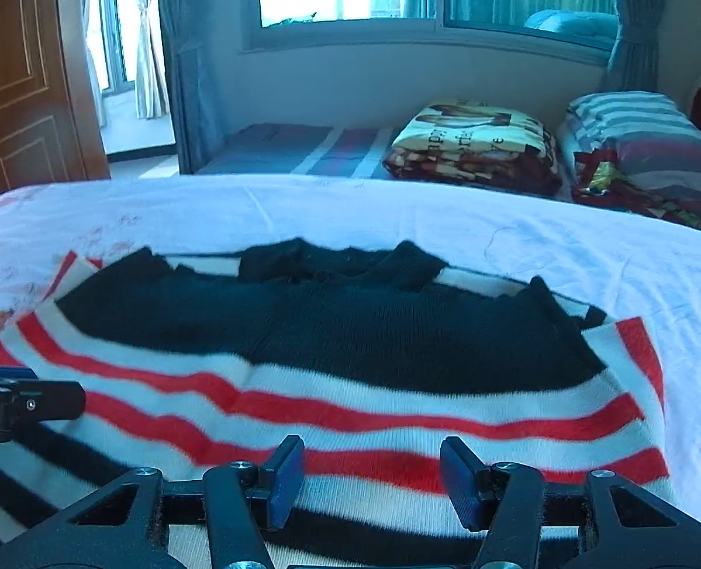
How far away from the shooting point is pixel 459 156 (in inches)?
45.73

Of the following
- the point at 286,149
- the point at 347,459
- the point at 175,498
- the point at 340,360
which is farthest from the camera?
the point at 286,149

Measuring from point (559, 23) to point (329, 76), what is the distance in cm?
115.2

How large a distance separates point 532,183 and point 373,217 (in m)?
0.875

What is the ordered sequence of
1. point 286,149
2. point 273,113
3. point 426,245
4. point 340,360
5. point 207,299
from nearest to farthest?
point 340,360 → point 207,299 → point 426,245 → point 286,149 → point 273,113

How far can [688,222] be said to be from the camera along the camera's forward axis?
37.12 inches

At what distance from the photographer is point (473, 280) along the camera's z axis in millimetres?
306

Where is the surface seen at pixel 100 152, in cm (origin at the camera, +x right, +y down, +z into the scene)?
(-147.9, -82.8, 220.7)

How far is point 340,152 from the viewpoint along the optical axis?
1488 mm

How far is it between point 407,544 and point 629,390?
0.148 metres

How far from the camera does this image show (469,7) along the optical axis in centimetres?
240.1

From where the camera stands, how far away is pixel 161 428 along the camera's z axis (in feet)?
0.611

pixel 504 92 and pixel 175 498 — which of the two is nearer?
pixel 175 498

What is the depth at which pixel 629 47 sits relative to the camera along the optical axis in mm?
1294

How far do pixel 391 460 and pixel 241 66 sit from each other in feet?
6.391

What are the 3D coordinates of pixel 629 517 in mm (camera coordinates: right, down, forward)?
(56, 45, 64)

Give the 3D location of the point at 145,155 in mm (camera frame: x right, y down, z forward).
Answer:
(-1773, -1172, 3389)

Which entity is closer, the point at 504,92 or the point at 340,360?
the point at 340,360

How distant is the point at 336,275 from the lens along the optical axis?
1.044 feet

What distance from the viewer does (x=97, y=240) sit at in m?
0.431

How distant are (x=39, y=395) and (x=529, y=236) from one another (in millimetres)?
393

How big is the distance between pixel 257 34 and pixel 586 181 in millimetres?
1474

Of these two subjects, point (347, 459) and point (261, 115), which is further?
point (261, 115)
